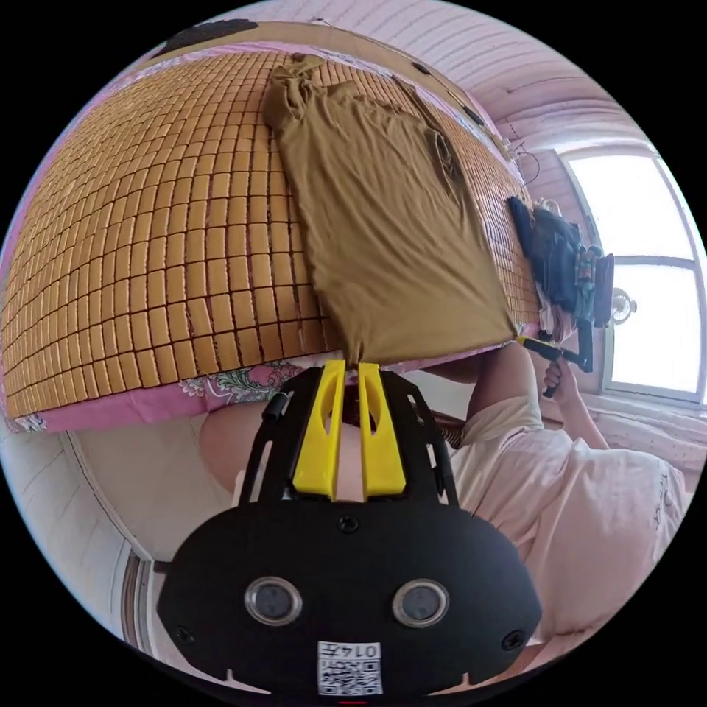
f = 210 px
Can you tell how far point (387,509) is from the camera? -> approximately 1.9 inches
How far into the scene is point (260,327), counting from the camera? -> approximately 8.0 inches
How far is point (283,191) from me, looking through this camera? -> approximately 7.6 inches
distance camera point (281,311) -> approximately 8.3 inches
